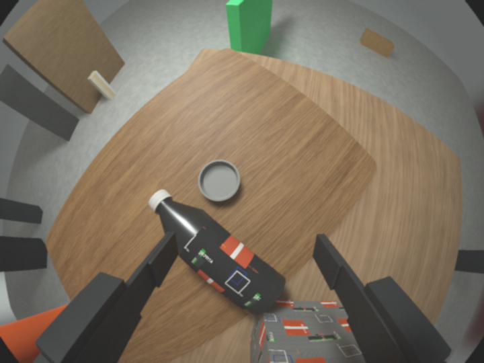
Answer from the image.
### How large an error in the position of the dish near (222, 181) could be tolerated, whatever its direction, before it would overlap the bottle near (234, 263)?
0.019 m.

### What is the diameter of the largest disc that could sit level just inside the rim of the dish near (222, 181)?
0.051 m.

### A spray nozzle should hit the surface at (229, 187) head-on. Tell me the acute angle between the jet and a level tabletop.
89 deg.

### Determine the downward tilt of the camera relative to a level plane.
77 deg.

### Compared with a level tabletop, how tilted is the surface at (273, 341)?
90 deg.

